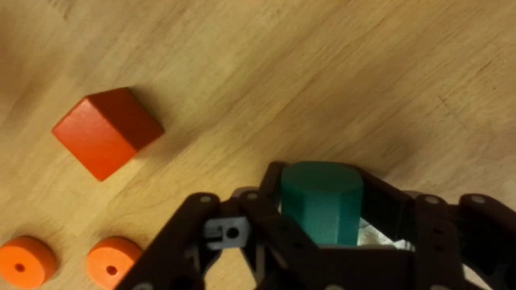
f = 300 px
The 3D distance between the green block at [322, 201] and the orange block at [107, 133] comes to 100 millimetres.
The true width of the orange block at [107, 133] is 41 millimetres.
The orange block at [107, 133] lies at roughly 132 millimetres from the camera.
